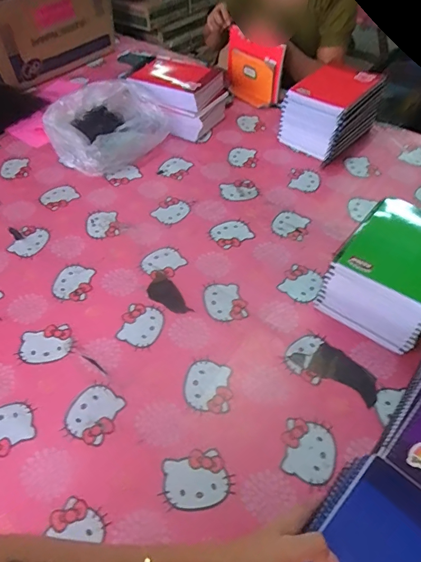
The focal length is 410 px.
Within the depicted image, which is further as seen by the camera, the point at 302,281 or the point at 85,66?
the point at 85,66

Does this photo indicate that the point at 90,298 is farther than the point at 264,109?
No

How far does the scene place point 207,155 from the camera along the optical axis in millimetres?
1037

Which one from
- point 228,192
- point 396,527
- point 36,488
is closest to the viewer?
point 396,527

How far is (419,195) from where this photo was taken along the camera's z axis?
0.92m

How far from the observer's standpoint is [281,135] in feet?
3.47

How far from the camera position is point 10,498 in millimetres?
519

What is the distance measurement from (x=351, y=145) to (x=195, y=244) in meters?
0.56

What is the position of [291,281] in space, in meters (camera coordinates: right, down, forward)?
(0.149, 0.001, 0.752)

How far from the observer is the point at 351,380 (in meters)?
0.61

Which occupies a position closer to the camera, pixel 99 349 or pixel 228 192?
pixel 99 349

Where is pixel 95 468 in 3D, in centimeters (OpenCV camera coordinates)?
(-15.1, 24.7, 54.1)

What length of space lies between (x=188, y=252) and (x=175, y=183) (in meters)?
0.24

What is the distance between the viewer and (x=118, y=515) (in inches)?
19.84

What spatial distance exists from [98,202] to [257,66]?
0.64 meters

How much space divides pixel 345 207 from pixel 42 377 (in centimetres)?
68.3

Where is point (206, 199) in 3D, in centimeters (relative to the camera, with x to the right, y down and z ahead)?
(-0.9, -18.3, 91.5)

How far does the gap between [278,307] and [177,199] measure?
0.36 meters

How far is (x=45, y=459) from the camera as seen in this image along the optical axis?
55.0 cm

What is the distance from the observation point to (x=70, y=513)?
50.8cm

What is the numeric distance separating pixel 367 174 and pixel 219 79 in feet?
1.54

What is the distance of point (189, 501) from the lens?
1.686ft

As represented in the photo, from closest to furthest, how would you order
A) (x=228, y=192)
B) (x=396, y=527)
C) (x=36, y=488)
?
(x=396, y=527)
(x=36, y=488)
(x=228, y=192)
